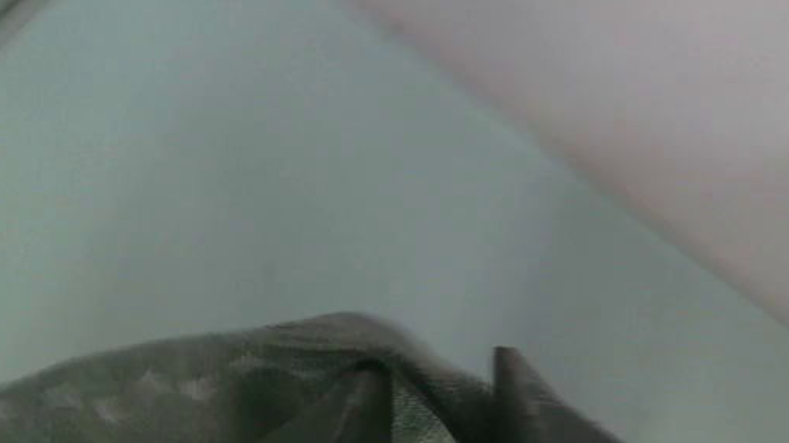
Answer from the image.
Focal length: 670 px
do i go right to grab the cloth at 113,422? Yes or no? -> No
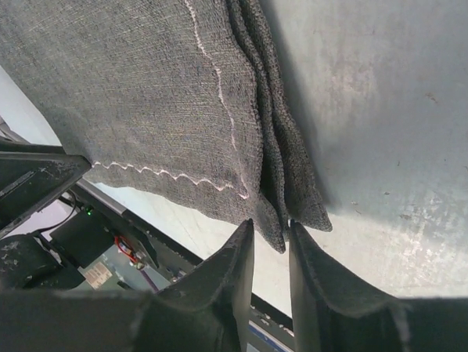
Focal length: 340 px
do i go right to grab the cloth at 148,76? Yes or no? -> No
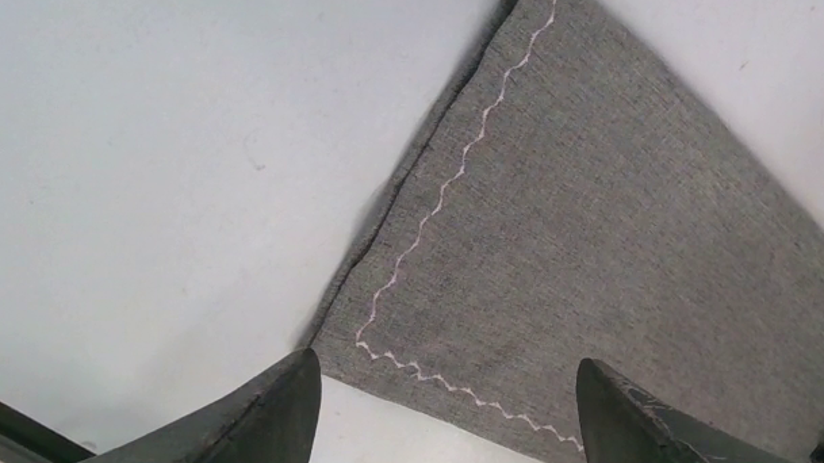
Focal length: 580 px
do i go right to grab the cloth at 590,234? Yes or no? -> Yes
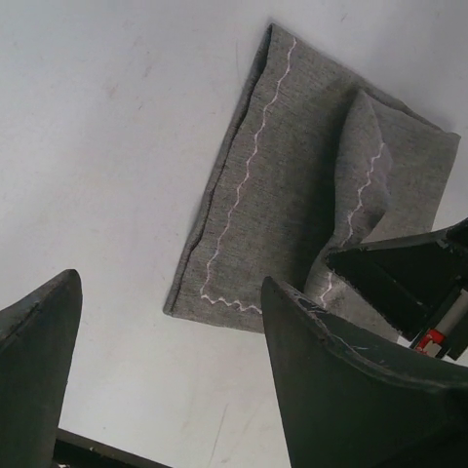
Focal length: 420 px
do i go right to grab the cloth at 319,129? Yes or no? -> Yes
